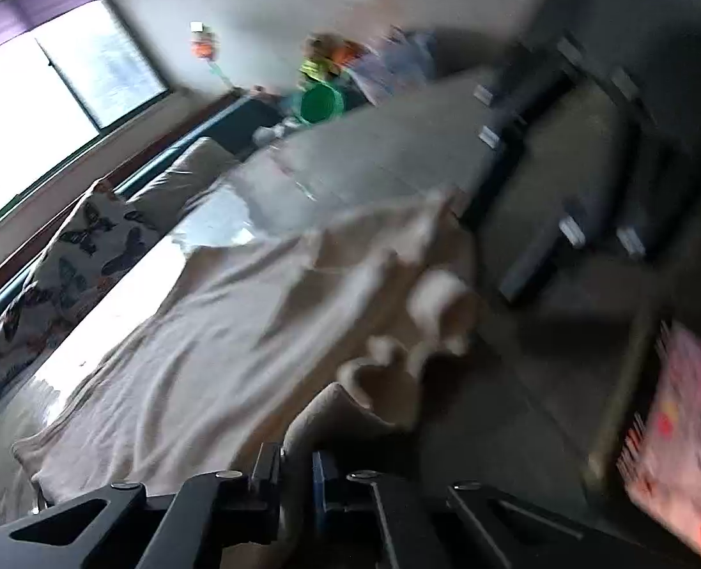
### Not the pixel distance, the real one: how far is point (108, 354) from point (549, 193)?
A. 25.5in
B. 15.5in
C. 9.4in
B

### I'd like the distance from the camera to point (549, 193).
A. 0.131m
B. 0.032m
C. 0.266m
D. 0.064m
C

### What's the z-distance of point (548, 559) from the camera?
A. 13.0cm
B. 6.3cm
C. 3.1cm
B

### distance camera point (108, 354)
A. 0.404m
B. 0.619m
A

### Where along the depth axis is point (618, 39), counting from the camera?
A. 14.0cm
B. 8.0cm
A

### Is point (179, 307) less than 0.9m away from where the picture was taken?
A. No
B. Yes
B

